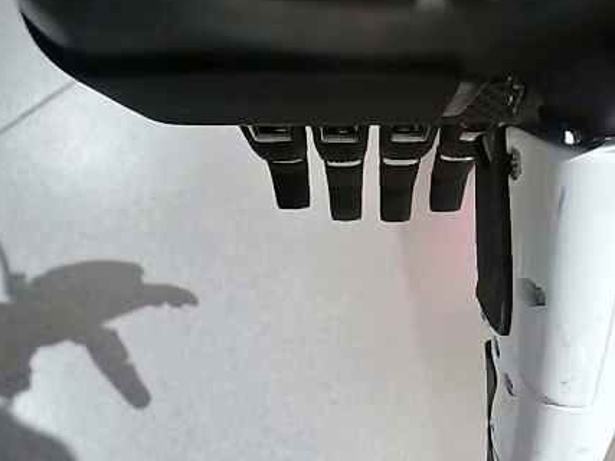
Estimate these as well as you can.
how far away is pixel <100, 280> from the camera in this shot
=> 0.578 metres.
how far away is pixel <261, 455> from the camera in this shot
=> 0.619 metres.
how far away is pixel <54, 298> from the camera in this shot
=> 0.553 metres.
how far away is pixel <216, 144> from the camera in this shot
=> 0.687 metres.
